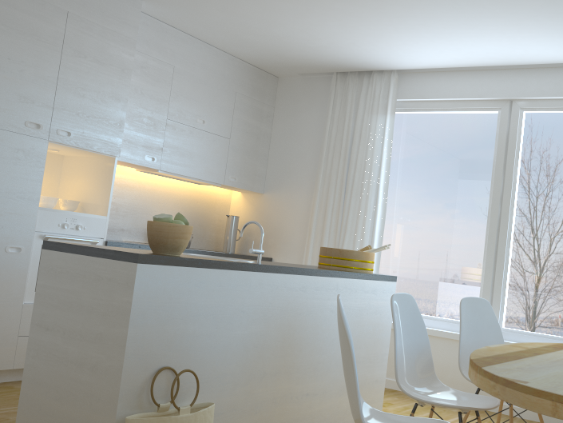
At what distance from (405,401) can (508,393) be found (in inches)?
134

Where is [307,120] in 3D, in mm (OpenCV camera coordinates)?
(243, -861, 6667)

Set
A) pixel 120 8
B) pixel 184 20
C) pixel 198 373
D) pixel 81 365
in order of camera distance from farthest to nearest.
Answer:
1. pixel 184 20
2. pixel 120 8
3. pixel 198 373
4. pixel 81 365

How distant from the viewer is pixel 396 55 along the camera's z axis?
18.6 ft

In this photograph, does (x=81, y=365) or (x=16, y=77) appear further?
(x=16, y=77)

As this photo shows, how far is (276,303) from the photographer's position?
145 inches

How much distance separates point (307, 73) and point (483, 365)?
4.75 metres

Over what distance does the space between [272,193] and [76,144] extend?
2.39 m

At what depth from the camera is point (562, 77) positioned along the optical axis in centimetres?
534

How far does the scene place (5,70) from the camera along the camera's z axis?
14.3 ft

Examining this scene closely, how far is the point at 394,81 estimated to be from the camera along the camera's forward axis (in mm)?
6129

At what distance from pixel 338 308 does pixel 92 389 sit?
117 centimetres

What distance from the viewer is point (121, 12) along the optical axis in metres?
5.03

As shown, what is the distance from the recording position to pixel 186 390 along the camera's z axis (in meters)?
3.17

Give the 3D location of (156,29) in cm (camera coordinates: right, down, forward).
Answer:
(-98, -142, 558)

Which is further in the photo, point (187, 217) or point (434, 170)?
point (187, 217)

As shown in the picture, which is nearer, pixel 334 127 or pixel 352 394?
pixel 352 394

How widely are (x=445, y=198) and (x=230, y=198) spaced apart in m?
2.23

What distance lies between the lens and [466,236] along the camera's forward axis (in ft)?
18.8

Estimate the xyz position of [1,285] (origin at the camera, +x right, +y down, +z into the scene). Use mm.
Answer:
(-1701, 446, 4434)

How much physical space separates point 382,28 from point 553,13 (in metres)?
1.22

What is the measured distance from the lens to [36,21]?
449 cm

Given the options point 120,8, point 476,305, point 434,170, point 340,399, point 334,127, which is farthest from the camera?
point 334,127
